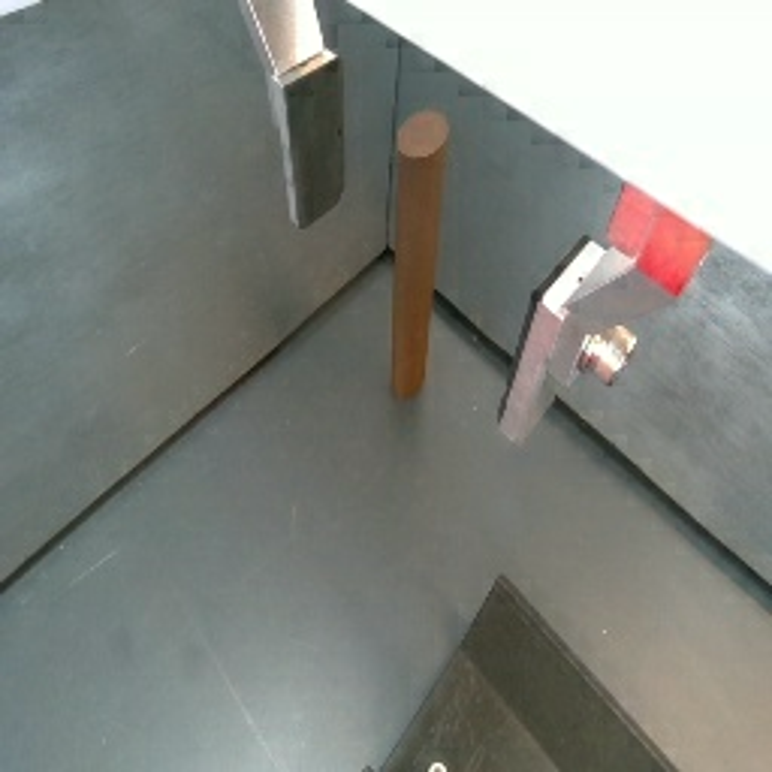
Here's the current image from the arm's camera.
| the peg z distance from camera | 0.264 m |
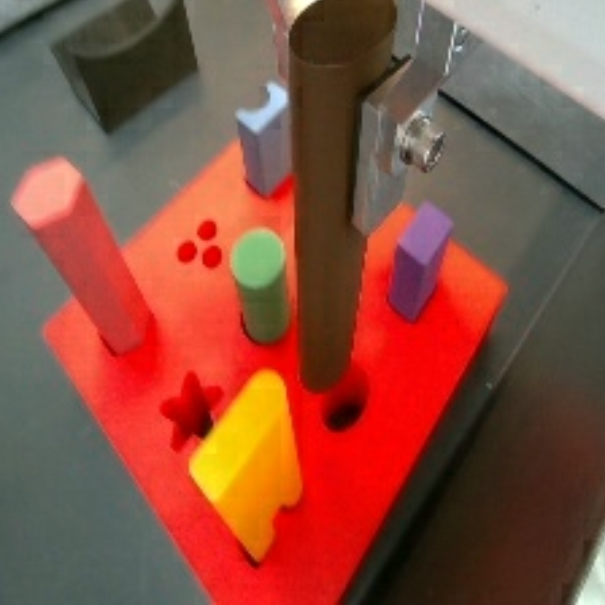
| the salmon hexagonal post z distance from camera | 0.219 m |
